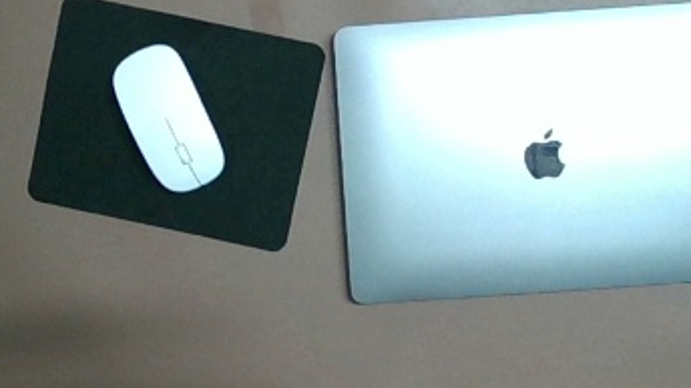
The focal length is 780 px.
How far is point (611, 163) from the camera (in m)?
0.59
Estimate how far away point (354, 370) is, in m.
0.61
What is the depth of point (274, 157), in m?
0.60
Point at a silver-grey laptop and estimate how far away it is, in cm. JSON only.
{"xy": [559, 151], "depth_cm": 58.9}
